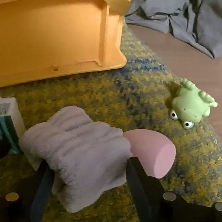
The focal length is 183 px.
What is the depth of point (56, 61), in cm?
22.2
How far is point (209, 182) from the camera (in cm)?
14.0
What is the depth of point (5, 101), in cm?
13.4
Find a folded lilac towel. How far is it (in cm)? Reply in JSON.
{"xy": [81, 155], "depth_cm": 10.5}
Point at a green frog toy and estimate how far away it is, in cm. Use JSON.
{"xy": [191, 106], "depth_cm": 17.4}
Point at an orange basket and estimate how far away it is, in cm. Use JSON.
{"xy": [16, 40], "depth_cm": 18.2}
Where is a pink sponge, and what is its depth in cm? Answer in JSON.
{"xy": [152, 152], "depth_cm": 13.0}
